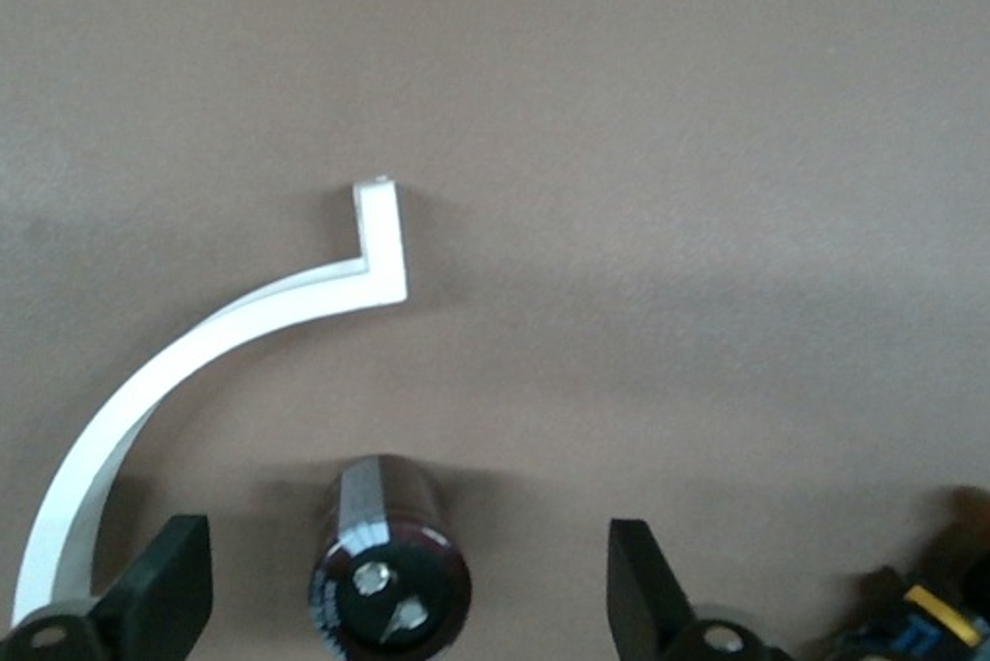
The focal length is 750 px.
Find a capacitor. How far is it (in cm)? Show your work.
Pixel: (392, 580)
Edges: (318, 549), (469, 582)
Span in pixels = sqrt((469 - 318)**2 + (582 - 549)**2) = 155 px
True span ~ 2.8 cm
Distance = focal length * true span / span in pixels = 750 * 2.8 / 155 = 13.5 cm
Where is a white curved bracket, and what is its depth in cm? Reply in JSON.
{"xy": [55, 574], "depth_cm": 14.9}
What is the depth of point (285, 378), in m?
0.178
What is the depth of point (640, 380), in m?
0.189
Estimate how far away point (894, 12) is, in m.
0.194
